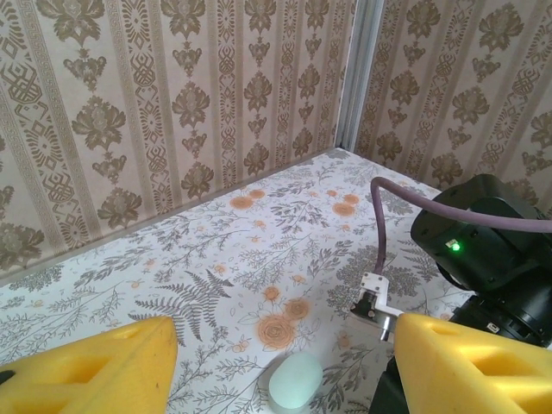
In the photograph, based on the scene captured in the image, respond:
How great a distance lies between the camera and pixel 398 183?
695 millimetres

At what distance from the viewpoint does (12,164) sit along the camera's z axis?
399 mm

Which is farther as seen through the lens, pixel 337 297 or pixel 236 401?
pixel 337 297

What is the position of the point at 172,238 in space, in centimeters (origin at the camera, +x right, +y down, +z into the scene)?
(-16.1, 4.7, 50.6)

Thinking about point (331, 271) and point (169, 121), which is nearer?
point (331, 271)

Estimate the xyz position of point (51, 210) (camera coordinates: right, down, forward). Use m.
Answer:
(-0.310, 0.005, 0.452)

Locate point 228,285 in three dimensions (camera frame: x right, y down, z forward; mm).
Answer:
(-65, 102, 436)

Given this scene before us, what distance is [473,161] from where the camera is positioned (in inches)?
26.60

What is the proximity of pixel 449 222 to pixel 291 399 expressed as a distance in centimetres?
20.6

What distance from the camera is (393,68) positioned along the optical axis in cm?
72.7

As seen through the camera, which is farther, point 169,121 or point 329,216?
point 329,216

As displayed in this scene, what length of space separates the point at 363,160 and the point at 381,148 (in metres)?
0.082

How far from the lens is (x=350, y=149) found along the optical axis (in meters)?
0.869

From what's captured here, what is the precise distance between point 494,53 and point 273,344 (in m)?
0.612

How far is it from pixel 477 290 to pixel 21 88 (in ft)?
1.619

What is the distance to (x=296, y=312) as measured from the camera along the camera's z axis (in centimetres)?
40.8

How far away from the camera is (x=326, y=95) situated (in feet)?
2.512

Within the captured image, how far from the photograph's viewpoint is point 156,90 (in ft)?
1.588

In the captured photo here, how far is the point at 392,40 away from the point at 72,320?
2.467 feet

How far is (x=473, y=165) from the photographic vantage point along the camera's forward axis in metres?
0.676

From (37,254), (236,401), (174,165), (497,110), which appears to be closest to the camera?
(236,401)

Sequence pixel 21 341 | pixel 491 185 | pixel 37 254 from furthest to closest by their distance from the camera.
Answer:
pixel 37 254
pixel 21 341
pixel 491 185

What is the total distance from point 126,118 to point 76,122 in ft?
0.212
